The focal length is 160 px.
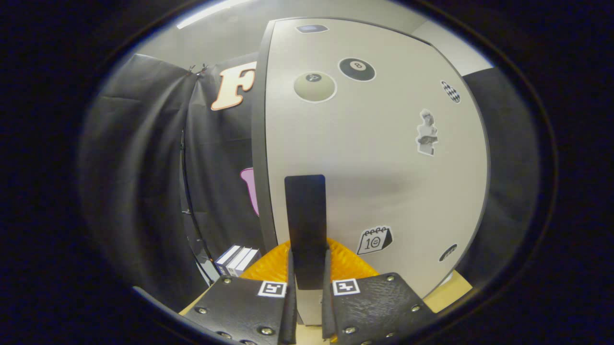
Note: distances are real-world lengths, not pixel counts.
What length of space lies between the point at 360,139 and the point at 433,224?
17.0 centimetres

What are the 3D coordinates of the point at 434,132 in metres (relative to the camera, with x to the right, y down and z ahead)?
(0.152, -0.066, 0.141)

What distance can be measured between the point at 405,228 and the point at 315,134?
6.25 inches

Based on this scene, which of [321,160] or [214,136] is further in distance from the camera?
[214,136]

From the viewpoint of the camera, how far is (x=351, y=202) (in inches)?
5.82

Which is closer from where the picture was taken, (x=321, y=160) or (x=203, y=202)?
(x=321, y=160)

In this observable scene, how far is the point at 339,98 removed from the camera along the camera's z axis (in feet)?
0.44

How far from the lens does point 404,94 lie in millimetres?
134

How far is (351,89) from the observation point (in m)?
0.13

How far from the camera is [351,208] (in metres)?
0.15

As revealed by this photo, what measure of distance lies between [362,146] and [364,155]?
0.01 metres

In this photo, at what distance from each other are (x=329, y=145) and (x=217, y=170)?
63.8 centimetres

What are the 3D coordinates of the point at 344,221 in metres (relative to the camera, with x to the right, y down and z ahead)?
(0.034, 0.049, 0.150)

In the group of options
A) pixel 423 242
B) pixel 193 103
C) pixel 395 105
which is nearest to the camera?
pixel 395 105

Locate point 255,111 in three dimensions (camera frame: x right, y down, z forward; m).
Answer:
(-0.053, -0.075, 0.133)

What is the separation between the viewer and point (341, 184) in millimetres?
145

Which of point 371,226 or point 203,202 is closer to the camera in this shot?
point 371,226

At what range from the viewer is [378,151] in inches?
5.59

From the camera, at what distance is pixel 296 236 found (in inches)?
4.61

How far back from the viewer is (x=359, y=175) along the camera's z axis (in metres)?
0.14

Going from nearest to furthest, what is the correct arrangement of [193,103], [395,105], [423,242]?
[395,105]
[423,242]
[193,103]

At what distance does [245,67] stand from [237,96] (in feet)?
0.69

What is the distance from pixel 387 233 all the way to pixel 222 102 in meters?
0.81
